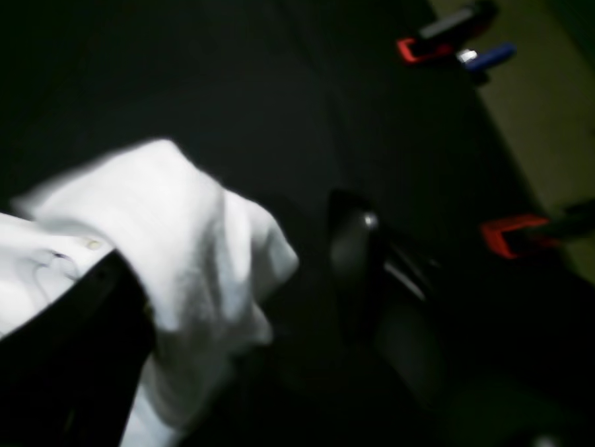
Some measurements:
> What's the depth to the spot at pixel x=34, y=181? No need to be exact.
31 centimeters
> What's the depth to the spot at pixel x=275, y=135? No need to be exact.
37 centimeters
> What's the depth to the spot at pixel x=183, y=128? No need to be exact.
35 centimeters
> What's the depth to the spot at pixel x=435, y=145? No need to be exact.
39 centimeters
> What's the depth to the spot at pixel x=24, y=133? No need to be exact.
32 centimeters
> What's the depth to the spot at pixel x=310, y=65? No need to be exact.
40 centimeters
